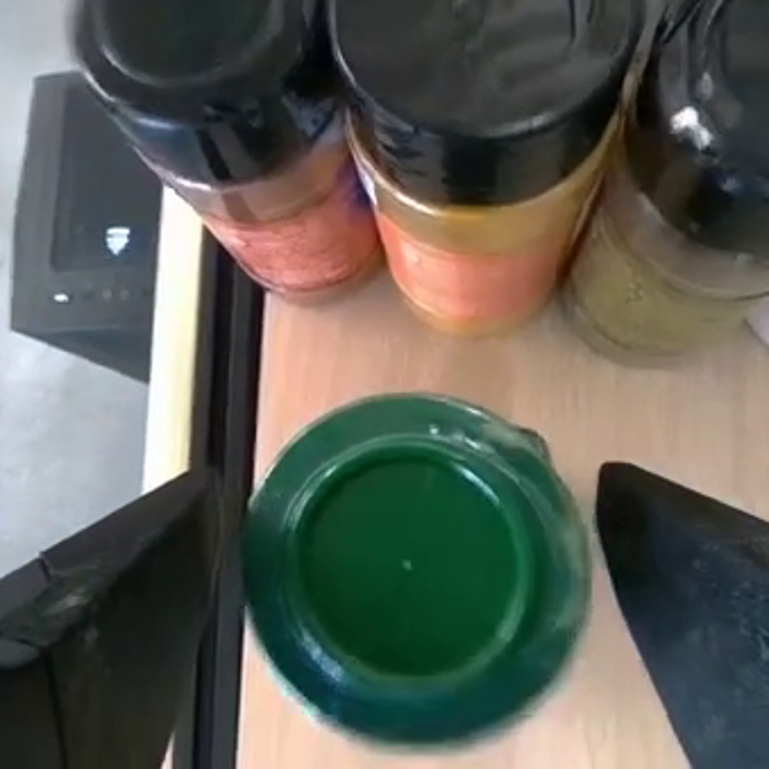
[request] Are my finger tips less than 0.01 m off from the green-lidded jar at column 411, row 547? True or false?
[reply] False.
